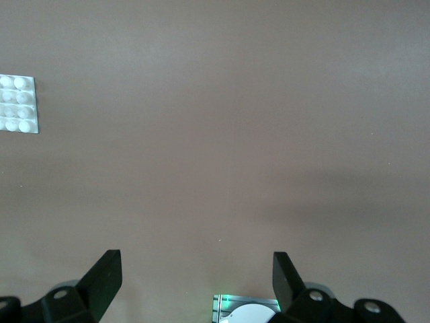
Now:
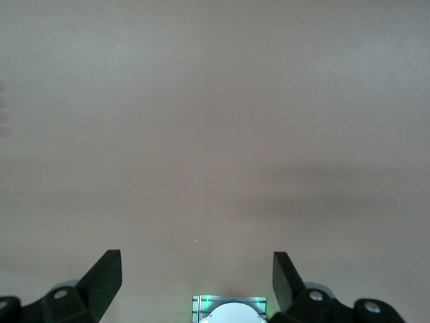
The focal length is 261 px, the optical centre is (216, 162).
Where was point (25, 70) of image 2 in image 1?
[65, 71]
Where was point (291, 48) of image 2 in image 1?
[323, 51]
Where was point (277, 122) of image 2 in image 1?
[305, 124]
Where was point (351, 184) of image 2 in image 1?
[380, 190]
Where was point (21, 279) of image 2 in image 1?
[53, 268]
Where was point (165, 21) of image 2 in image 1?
[198, 24]
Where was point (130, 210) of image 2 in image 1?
[156, 207]
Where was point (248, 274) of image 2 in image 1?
[270, 276]
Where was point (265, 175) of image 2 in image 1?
[291, 177]
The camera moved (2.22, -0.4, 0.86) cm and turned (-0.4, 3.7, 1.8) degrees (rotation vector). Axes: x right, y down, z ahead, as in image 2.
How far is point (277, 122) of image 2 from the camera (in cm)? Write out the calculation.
In image 1: (305, 124)
Lens distortion: small
With the camera's turn undone = (305, 124) rotated by (0.4, -3.7, -1.8) degrees = (285, 120)
Shift in x = 285 - 277 = 8 px, too small to triangulate
Depth by eye ≈ 56.9 cm
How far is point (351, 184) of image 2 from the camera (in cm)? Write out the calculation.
In image 1: (380, 190)
Lens distortion: small
With the camera's turn undone = (380, 190) rotated by (0.4, -3.7, -1.8) degrees = (358, 182)
Shift in x = 358 - 351 = 7 px, too small to triangulate
Depth by eye ≈ 60.6 cm
